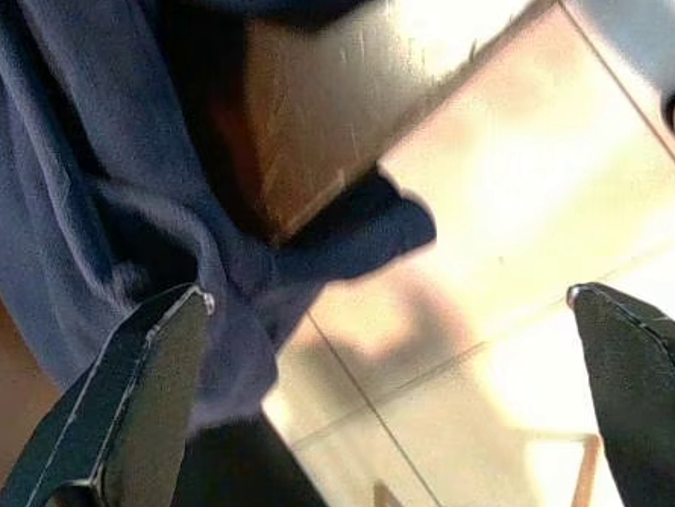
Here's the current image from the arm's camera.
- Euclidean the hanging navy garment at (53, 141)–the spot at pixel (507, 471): 35.5 in
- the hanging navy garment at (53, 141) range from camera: 5.8 in
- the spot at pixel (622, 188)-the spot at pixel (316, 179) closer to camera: the spot at pixel (316, 179)
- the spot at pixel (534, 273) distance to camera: 32.4 in
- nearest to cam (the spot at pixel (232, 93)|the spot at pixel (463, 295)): the spot at pixel (232, 93)
